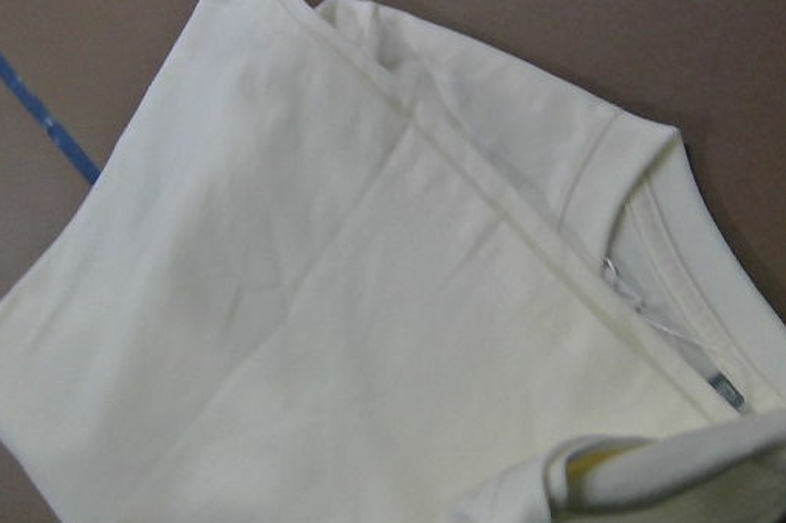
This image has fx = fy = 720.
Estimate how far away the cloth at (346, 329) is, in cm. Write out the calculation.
Actual size ≈ 34.2 cm
Opposite edges: (79, 209), (772, 520)
Apparent size = √((772 − 79)² + (520 − 209)²) = 760 px
Distance = focal length × actual size ÷ apparent size = 720 × 34.2 ÷ 760 = 32.4 cm
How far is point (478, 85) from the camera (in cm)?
28.8
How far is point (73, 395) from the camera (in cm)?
38.2
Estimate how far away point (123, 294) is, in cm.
36.5
